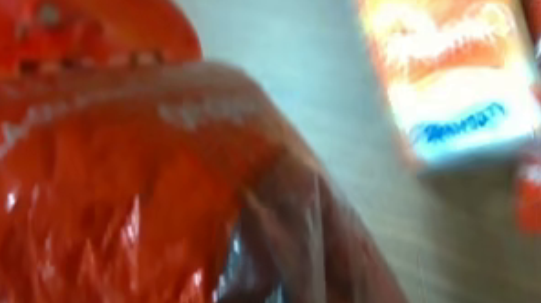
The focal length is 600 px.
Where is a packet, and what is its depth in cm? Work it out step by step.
Pixel: (439, 13)
Edges: (382, 81), (529, 37)
Apparent size = sqrt((529 - 382)**2 + (81 - 37)**2) = 153 px
Physical size ~ 5.1 cm
Distance from the camera = focal length * physical size / apparent size = 600 * 5.1 / 153 = 20.0 cm
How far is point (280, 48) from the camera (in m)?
0.265
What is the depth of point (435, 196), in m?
0.229
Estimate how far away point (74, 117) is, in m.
0.087
